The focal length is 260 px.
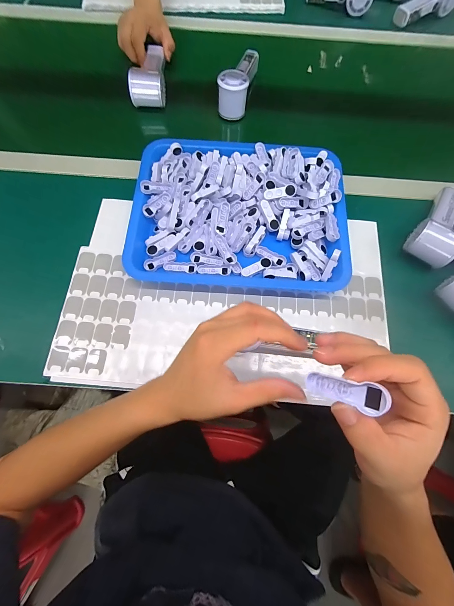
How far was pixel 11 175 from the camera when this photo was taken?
1.519ft

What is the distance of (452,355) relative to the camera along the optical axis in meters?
0.38

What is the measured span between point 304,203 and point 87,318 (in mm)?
375

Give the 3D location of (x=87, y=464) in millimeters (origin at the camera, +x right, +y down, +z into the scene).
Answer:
(-139, 161, 257)

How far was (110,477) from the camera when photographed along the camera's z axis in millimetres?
486

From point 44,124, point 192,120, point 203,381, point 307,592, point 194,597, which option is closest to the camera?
point 203,381

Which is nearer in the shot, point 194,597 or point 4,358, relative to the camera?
point 194,597

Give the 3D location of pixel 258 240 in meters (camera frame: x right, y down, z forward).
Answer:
(0.048, -0.096, 0.395)

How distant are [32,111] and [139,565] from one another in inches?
54.00

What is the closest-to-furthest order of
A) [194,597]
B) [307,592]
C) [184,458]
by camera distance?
[194,597] < [307,592] < [184,458]

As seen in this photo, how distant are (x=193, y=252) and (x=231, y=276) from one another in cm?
7.2

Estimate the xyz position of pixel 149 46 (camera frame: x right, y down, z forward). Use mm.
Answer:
(-160, -529, 532)

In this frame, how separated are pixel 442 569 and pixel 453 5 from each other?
1.08 m

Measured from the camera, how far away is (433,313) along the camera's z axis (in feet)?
1.31

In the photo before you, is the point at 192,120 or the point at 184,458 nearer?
the point at 184,458

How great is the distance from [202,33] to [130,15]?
14.6 cm

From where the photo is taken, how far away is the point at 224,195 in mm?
410

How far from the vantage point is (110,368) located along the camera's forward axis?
0.35 m

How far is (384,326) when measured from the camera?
1.241 ft

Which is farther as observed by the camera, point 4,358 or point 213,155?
point 4,358

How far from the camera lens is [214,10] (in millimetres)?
623

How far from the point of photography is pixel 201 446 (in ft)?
1.67

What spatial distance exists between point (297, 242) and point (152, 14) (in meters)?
0.58
